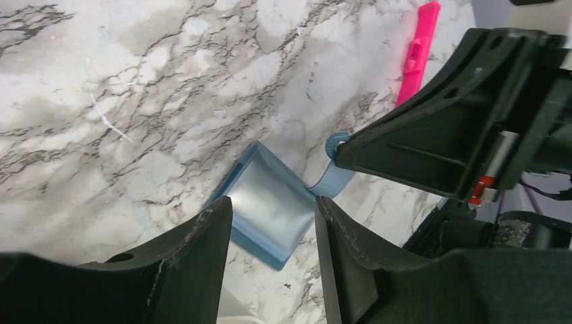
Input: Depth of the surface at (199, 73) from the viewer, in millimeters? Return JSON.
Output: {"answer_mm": 239}
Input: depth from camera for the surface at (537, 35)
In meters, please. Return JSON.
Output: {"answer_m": 0.145}
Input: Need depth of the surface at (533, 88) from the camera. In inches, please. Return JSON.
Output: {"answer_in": 6.2}
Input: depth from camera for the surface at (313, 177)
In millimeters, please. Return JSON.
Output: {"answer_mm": 311}
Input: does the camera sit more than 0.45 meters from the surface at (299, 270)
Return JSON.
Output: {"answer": false}
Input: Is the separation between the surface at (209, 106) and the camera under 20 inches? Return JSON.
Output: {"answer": true}
